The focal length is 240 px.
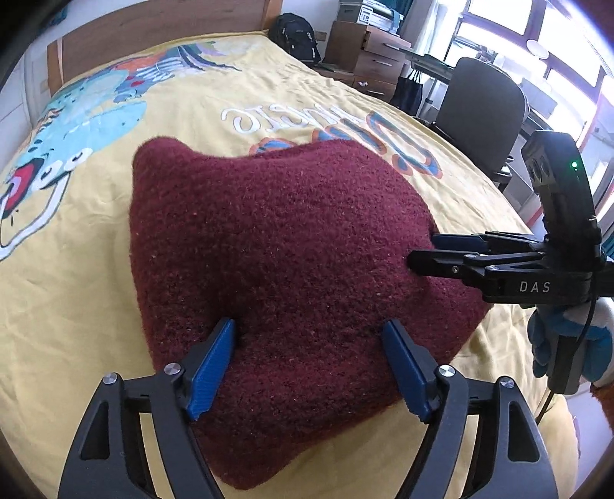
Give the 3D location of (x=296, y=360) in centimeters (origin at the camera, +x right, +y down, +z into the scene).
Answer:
(-0.5, 4.6, 9.9)

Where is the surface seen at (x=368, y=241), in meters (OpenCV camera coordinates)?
(0.033, -0.009, 0.124)

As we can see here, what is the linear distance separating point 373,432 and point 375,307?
0.09m

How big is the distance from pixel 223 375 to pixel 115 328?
10.0 centimetres

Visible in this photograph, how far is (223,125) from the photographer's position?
0.934 feet

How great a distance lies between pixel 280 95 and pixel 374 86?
143.3cm

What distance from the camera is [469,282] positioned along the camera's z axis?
0.315 ft

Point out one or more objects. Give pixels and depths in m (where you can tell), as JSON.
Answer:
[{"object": "yellow bedspread", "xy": [77, 268]}, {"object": "office chair", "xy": [479, 111], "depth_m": 0.643}, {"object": "dark red fuzzy knitted garment", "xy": [276, 261], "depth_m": 0.110}, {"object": "black backpack", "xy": [295, 34]}, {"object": "wooden headboard", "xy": [153, 30]}]

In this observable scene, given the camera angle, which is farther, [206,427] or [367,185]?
[367,185]

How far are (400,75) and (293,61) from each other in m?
1.02

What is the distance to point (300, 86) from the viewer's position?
1.602 feet

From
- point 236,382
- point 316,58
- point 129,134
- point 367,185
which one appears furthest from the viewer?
point 316,58

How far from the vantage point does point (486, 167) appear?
75.0 centimetres

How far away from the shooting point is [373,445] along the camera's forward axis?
10.8 centimetres

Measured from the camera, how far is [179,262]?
4.17 inches

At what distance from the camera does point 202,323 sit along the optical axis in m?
0.10

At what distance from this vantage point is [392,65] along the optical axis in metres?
1.22

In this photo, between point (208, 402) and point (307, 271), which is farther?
point (307, 271)
